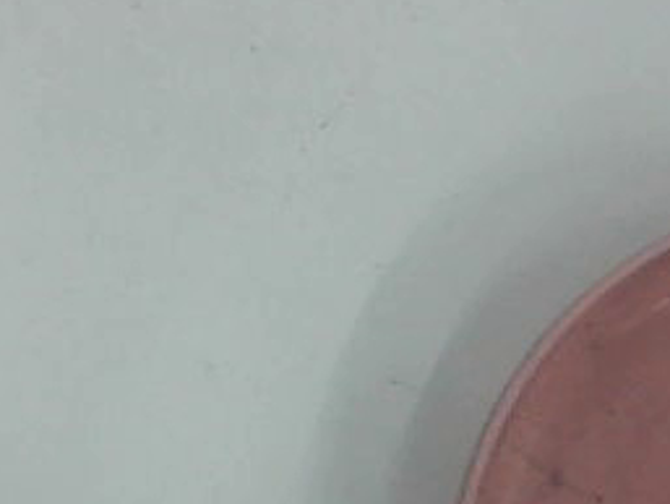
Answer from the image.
Please report the distance between the lens and the spot at pixel (251, 45).
[1] 0.244 m [2] 0.356 m [3] 0.167 m
Answer:
2
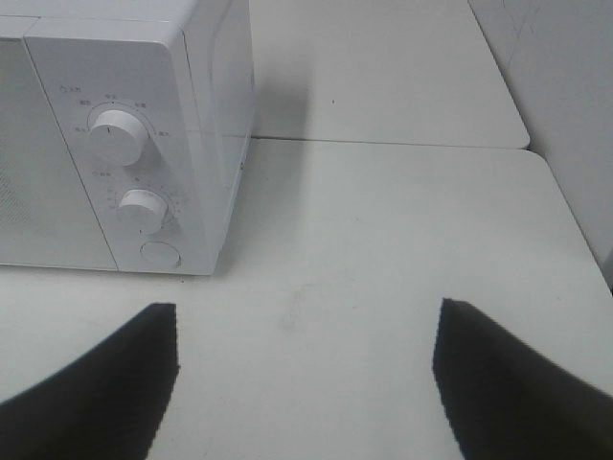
Please report the distance between the lens and the spot at pixel (82, 243).
[1] 0.238 m [2] 0.812 m [3] 0.440 m [4] 0.129 m
Answer:
3
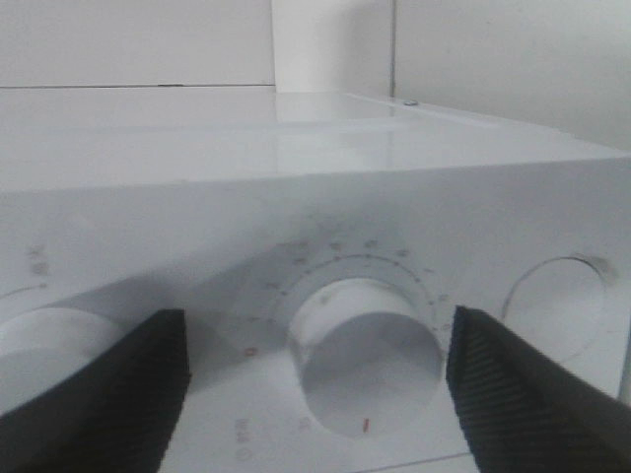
Please report the distance between the lens and the spot at pixel (525, 438).
[1] 0.143 m [2] 0.084 m
Answer:
2
